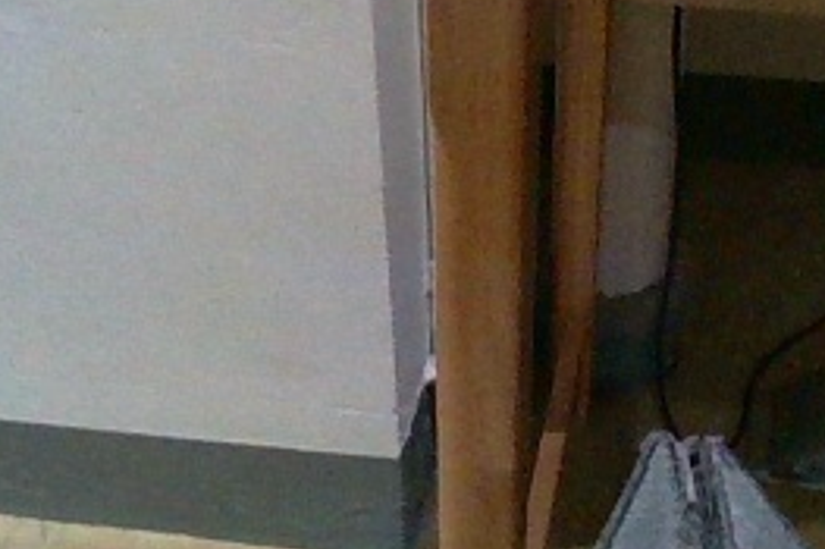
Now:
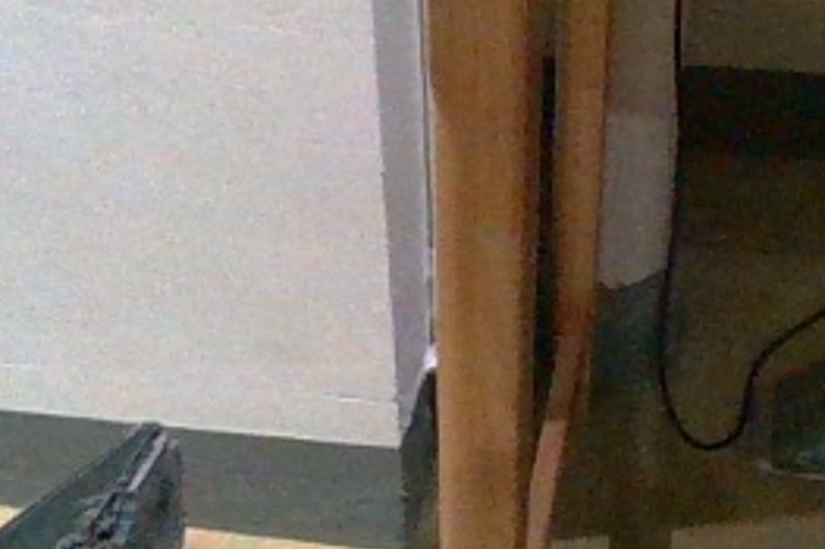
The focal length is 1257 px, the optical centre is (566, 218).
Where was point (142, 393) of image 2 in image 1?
[138, 403]
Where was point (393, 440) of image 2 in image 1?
[392, 451]
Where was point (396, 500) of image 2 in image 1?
[395, 510]
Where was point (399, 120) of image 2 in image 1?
[399, 134]
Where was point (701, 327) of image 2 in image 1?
[698, 336]
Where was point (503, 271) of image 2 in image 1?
[501, 294]
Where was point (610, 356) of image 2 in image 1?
[608, 365]
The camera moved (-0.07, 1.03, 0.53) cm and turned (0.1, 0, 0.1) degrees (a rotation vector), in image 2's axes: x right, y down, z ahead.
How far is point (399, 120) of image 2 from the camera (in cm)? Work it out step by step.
Match in image 1: (399, 134)
Lens distortion: small
Corrected for the turn = (399, 134) rotated by (-0.1, 0, -0.1) degrees = (399, 136)
Disparity in y = 136 − 120 = 16 px
Pixels from centre = 136 − 218 = -82 px
Depth = (focal length × move down − pixels from centre × move ahead) ÷ disparity = (1257 × 1.03 − (-82) × 0.53) ÷ 16 = (1294.71 − (-43.46)) ÷ 16 = 1338.17 ÷ 16 = 83.6 cm
